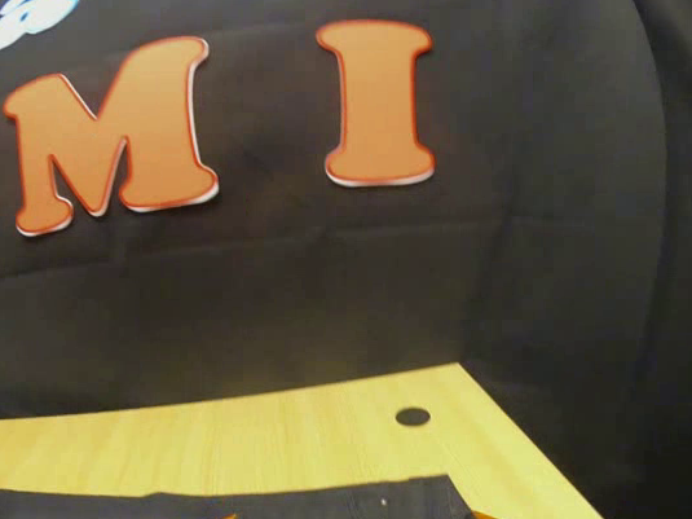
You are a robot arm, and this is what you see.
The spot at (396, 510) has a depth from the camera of 15.2 in.
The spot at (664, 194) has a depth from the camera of 23.4 in.
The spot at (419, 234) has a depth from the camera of 23.9 in.
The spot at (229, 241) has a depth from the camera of 22.3 in.
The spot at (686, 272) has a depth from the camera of 22.6 in.
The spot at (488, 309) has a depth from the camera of 26.2 in.
